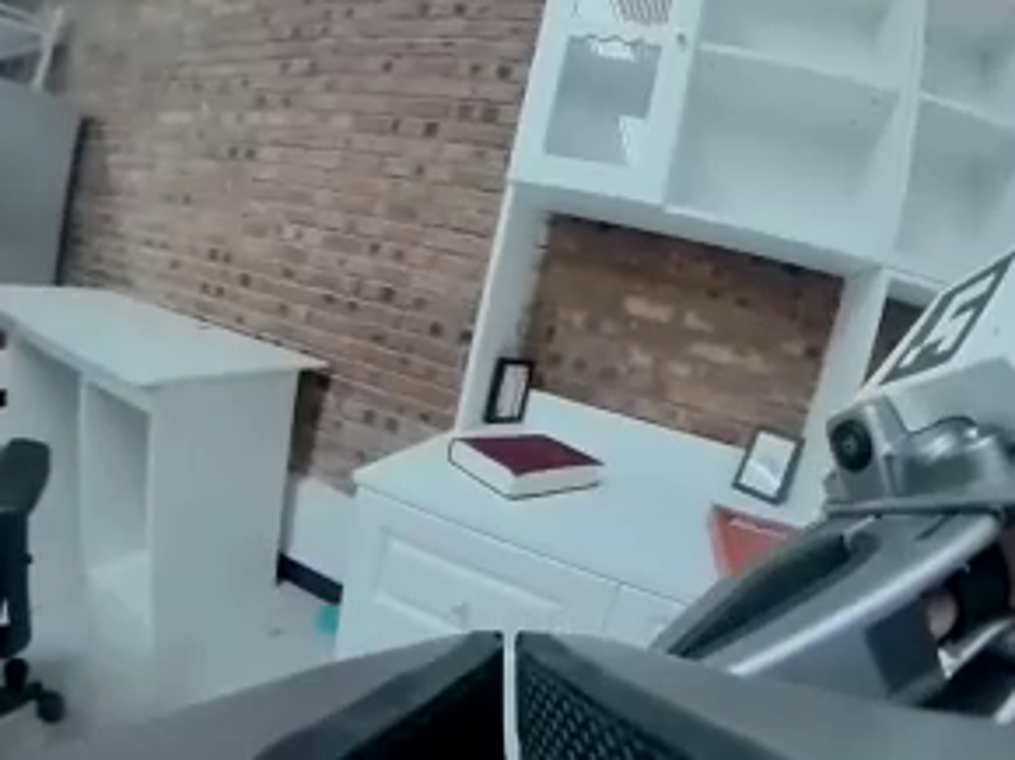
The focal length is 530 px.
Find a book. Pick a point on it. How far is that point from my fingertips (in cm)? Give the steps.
Where the fingertips would meet: pixel (532, 613), depth: about 11.0 cm
Book: pixel (526, 467), depth: about 80.6 cm
Forward = object depth - fingertip depth = 80.6 - 11.0 = 69.6 cm
Right of the fingertips: about 4.0 cm
Down from the fingertips: about 9.8 cm
Distance = sqrt(forward^2 + right^2 + down^2) = sqrt(69.6^2 + 4.0^2 + 9.8^2) = 70.4 cm
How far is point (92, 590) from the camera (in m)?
1.241
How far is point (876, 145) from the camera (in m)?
0.879
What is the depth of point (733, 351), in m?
1.178
